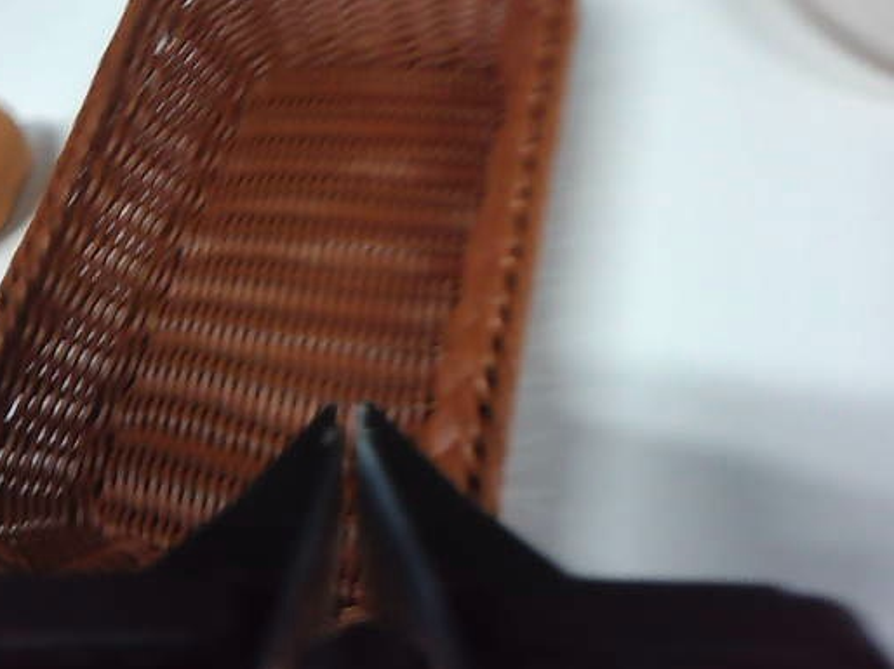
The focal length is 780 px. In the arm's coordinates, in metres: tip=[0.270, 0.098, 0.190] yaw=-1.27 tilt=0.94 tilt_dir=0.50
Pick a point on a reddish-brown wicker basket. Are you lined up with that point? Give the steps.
Reddish-brown wicker basket: at (286, 223)
Going straight down, the gripper lands at: (479, 615)
Gap right in the picture ≈ -0.068 m
Gap up in the picture ≈ 0.154 m
Picture right, in the arm's axes = (cos(yaw), sin(yaw)) = (cos(-1.27), sin(-1.27)) = (0.296, -0.955)
Picture up, in the arm's axes = (-sin(yaw), cos(yaw)) = (0.955, 0.296)
Move = gap right · picture right + gap up · picture up = -0.068 · (0.296, -0.955) + 0.154 · (0.955, 0.296) = (0.127, 0.111) m
Goal = tip + move = (0.270, 0.098) + (0.127, 0.111) = (0.397, 0.209) m
Length of the move = √(0.127² + 0.111²) = 0.169 m
Lined up (within 0.02 m)? 0.169 ≥ 0.02, so no
